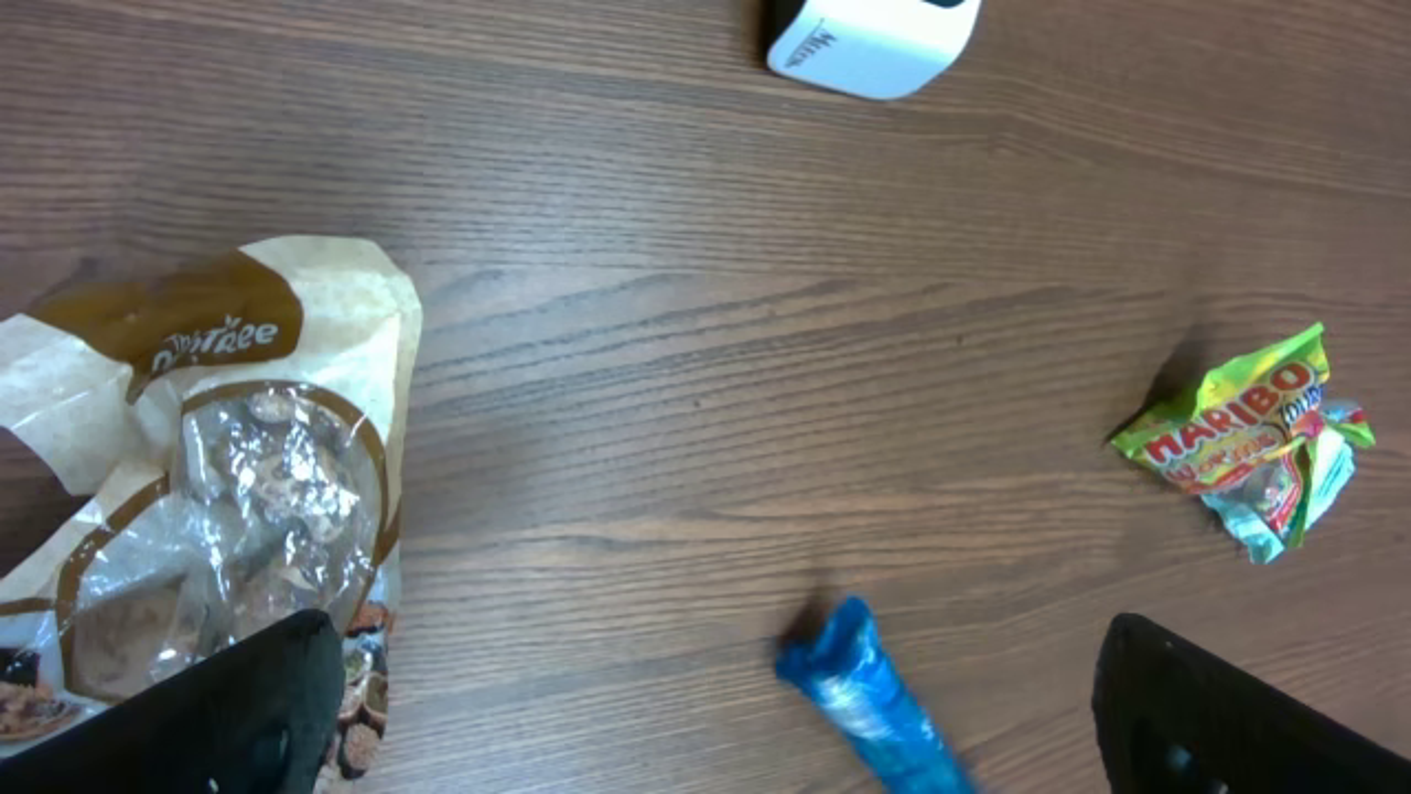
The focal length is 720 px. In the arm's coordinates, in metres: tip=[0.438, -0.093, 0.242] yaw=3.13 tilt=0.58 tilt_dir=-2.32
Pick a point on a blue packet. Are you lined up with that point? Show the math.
Blue packet: at (841, 669)
Where the gripper would land: (482, 451)
Gap right in the image ≈ 0.176 m
Gap up in the image ≈ -0.117 m
Image right, in the arm's axes = (cos(yaw), sin(yaw)) = (cos(3.13), sin(3.13)) = (-1.000, 0.012)
Image up, in the arm's axes = (-sin(yaw), cos(yaw)) = (-0.012, -1.000)
Move = gap right × image right + gap up × image up = 0.176 × (-1.000, 0.012) + (-0.117) × (-0.012, -1.000) = (-0.175, 0.119) m
Target = tip + move = (0.438, -0.093) + (-0.175, 0.119) = (0.263, 0.026) m
Length of the move = √((-0.175)² + 0.119²) = 0.212 m
Lined up (within 0.02 m)? 0.212 ≥ 0.02, so no
